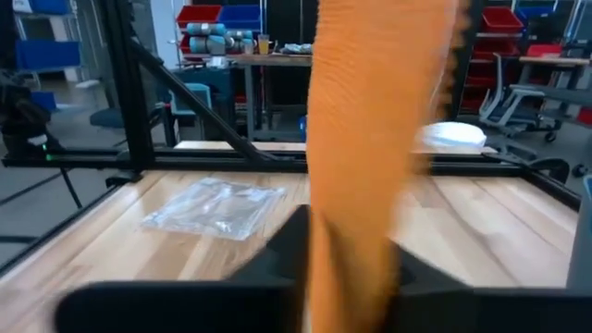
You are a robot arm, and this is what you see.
Q: Which of these two is further from the camera: the spot at x=55, y=274, the spot at x=237, y=205? Use a full sentence.
A: Between the spot at x=237, y=205 and the spot at x=55, y=274, the one that lies farther from the camera is the spot at x=237, y=205.
Q: What's the depth of the spot at x=211, y=58 in this frame (m)? Use a full sentence.
A: The range from the camera to the spot at x=211, y=58 is 2.23 m.
Q: Could you estimate how far the spot at x=494, y=54 is from the camera (m)? Use a full sentence.
A: Relative to the camera, the spot at x=494, y=54 sits at a depth of 3.36 m.
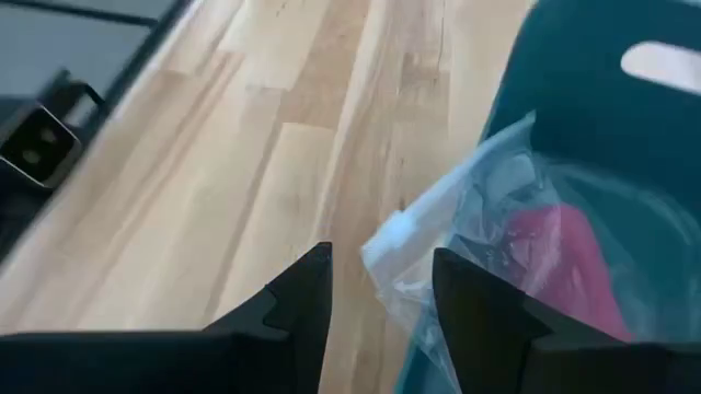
Q: Which of these two is further from the camera: the spot at x=236, y=231, the spot at x=389, y=368? Use a full sentence.
A: Between the spot at x=389, y=368 and the spot at x=236, y=231, the one that lies farther from the camera is the spot at x=236, y=231.
Q: What's the depth of the spot at x=572, y=236 in this frame (m)? Use a full sentence.
A: The range from the camera to the spot at x=572, y=236 is 0.18 m.
Q: Could you estimate how far the spot at x=68, y=104 is from the camera (m)? Use a full sentence.
A: Relative to the camera, the spot at x=68, y=104 sits at a depth of 0.25 m.
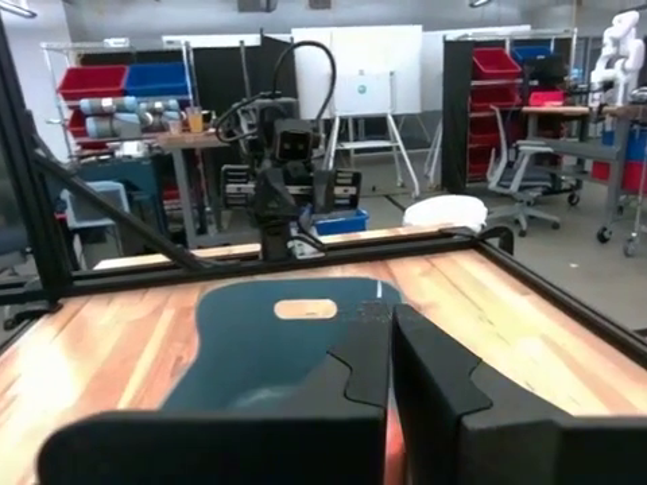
Q: Which of these two is further from the camera: the spot at x=576, y=249, the spot at x=498, y=399? Use a full sentence.
A: Between the spot at x=498, y=399 and the spot at x=576, y=249, the one that lies farther from the camera is the spot at x=576, y=249.
Q: What's the depth of the spot at x=132, y=62 in this frame (m)? Use a full sentence.
A: The range from the camera to the spot at x=132, y=62 is 3.72 m.
Q: Could you estimate how far the spot at x=538, y=74 is from the camera (m)? Use a full sentence.
A: Relative to the camera, the spot at x=538, y=74 sits at a depth of 3.93 m.
